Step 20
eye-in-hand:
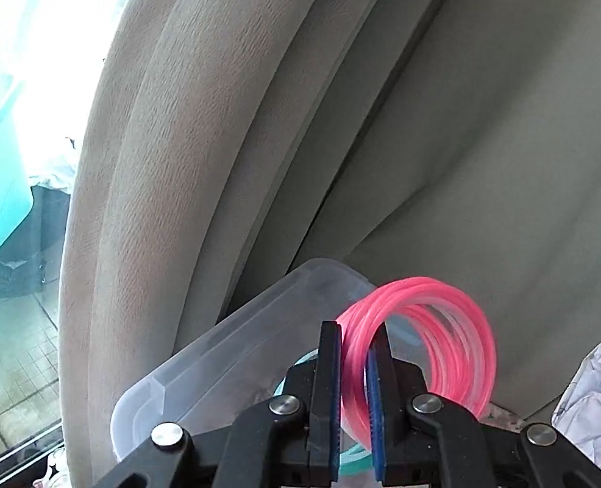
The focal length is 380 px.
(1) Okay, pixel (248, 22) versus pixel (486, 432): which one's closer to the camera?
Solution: pixel (486, 432)
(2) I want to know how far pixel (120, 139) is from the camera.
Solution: approx. 18.9cm
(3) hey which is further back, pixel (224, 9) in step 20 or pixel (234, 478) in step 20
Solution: pixel (224, 9) in step 20
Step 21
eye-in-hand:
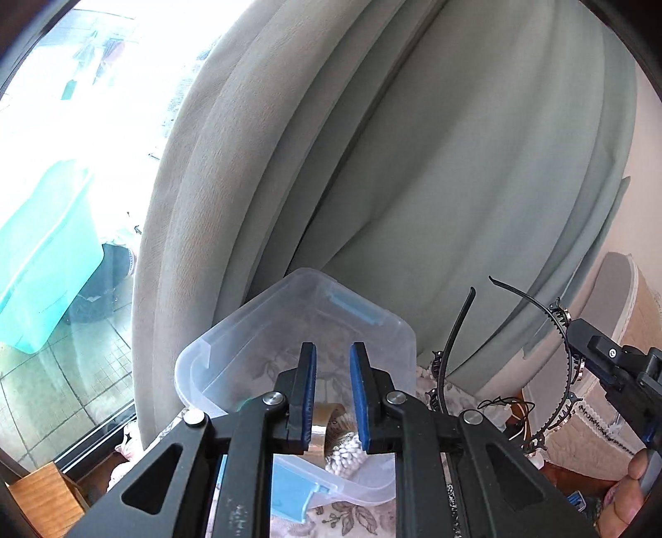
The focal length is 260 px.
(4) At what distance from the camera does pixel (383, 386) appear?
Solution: approx. 8.8cm
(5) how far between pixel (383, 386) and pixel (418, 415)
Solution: approx. 2.3cm
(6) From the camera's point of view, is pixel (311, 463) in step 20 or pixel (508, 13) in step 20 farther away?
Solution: pixel (508, 13) in step 20
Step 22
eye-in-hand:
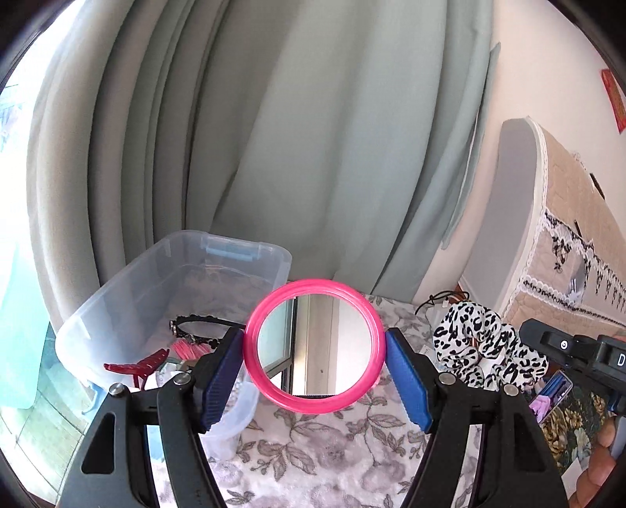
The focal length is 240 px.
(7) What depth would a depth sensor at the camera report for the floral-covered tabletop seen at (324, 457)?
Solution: approx. 23.3cm
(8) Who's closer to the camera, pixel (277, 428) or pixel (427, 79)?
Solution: pixel (277, 428)
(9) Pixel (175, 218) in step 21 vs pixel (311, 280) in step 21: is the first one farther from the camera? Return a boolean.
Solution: false
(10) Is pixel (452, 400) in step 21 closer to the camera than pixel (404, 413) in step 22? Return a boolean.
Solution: false
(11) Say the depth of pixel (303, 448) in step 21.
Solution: approx. 6.5cm
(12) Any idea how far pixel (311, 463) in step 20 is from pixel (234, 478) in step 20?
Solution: approx. 1.7cm
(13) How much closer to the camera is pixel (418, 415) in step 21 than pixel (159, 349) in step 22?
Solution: 25.4cm
